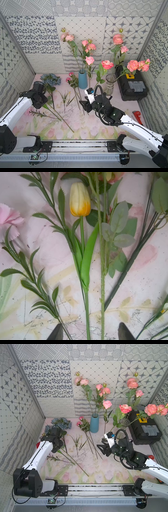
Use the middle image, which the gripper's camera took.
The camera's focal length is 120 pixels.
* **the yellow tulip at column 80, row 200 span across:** 3.1 centimeters
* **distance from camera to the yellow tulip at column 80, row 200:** 16.6 centimeters
